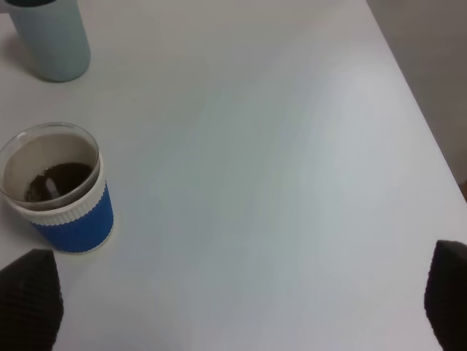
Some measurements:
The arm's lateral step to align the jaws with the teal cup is 17.4 centimetres left.
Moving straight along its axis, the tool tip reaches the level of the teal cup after 37.0 centimetres.
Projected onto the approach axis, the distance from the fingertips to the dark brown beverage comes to 21.4 centimetres.
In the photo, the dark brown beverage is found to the left of the gripper.
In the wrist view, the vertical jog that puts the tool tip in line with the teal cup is 3.9 centimetres up.
